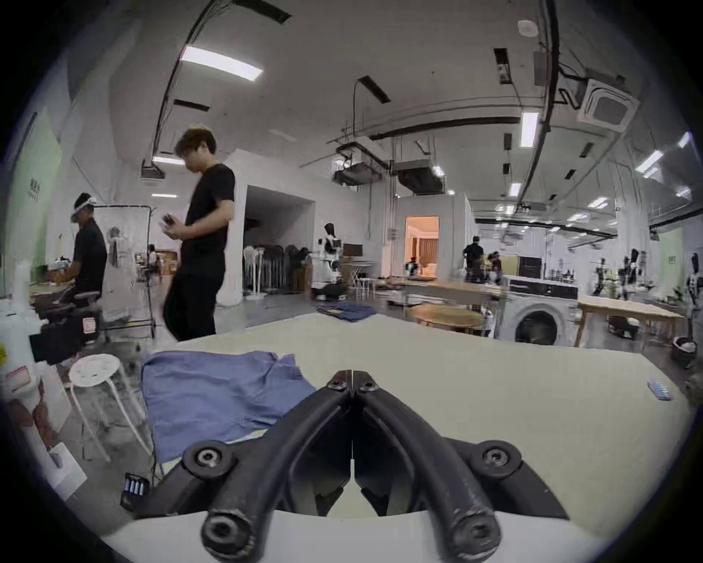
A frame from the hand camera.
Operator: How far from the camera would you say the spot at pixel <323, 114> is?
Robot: About 4907 millimetres.
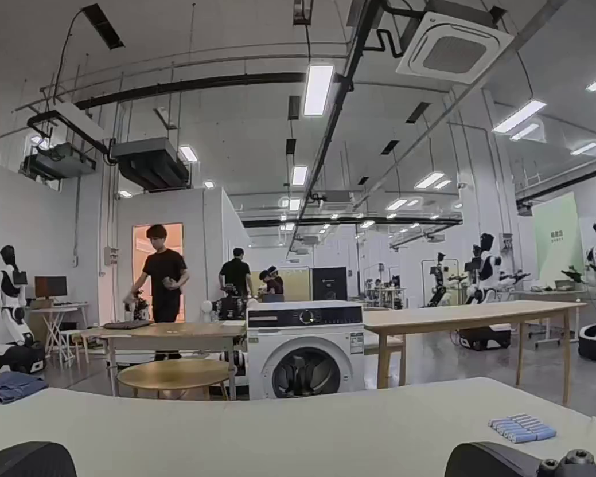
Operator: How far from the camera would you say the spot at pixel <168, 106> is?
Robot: About 6744 millimetres.
